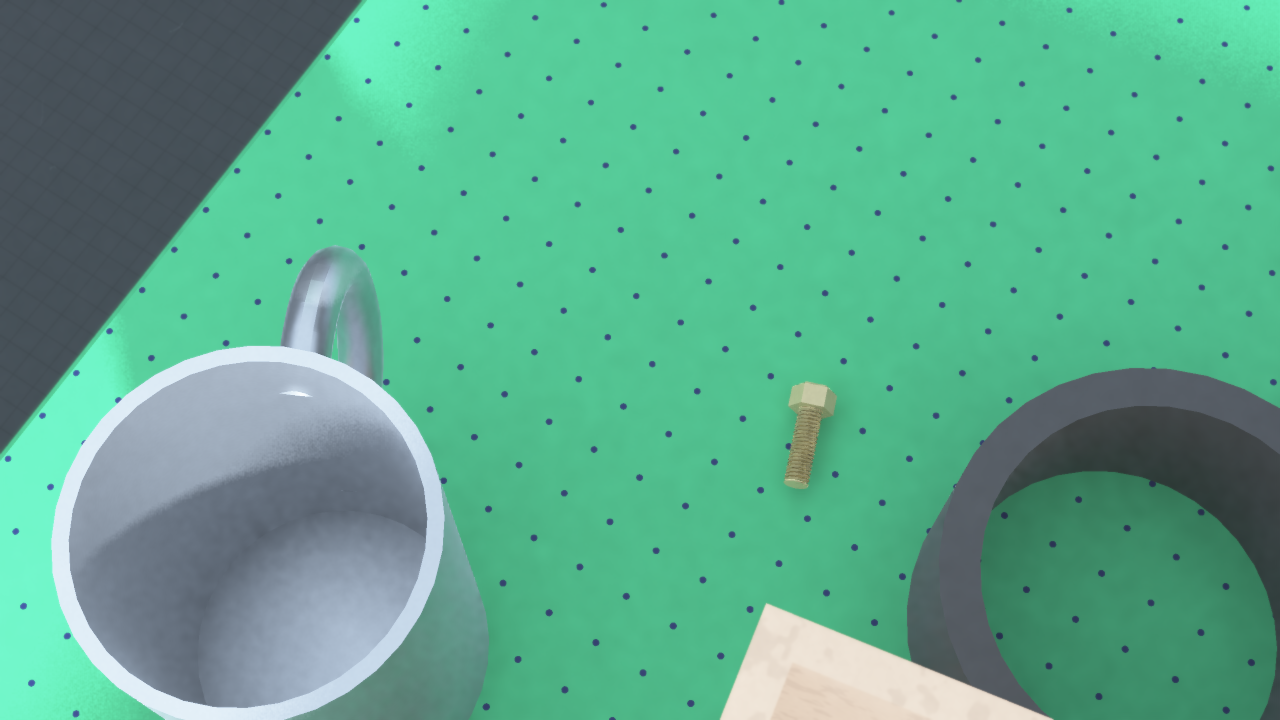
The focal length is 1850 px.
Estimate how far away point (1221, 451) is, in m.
0.403
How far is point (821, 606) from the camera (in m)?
0.424
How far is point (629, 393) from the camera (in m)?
0.442
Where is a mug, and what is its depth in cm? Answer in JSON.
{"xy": [273, 533], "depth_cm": 42.6}
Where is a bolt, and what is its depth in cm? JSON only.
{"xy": [806, 428], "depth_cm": 43.2}
